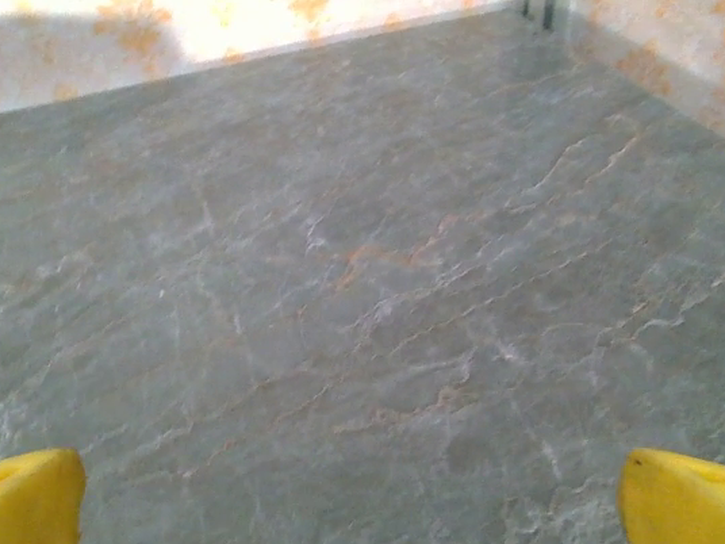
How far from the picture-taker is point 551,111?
319 millimetres

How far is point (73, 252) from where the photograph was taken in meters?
0.261

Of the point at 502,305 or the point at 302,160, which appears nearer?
the point at 502,305

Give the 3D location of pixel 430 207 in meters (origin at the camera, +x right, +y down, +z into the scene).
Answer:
(0.033, -0.031, 0.260)

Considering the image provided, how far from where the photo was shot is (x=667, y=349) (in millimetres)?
188

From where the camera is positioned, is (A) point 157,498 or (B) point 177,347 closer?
(A) point 157,498

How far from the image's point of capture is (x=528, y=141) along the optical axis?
0.976ft

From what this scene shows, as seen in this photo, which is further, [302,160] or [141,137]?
[141,137]

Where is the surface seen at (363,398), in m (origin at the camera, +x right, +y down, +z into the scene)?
(0.000, 0.044, 0.185)

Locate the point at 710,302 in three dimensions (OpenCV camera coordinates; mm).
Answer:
(132, 12, 202)

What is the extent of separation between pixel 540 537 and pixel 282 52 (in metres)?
0.409

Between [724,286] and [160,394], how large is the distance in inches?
8.66

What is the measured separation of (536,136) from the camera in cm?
30.0

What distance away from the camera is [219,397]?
0.623 feet

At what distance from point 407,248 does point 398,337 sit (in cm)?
5.2

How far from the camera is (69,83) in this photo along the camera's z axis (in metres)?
0.426

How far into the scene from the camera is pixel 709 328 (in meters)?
0.193

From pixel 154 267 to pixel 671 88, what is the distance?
1.205 feet

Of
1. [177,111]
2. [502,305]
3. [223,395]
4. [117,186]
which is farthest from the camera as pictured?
[177,111]

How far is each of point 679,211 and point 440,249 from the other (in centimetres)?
11.1

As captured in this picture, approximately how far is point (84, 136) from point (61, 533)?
33.2cm

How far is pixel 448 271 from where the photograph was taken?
8.94 inches

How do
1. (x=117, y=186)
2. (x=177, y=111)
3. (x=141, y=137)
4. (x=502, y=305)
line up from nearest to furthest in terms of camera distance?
(x=502, y=305)
(x=117, y=186)
(x=141, y=137)
(x=177, y=111)
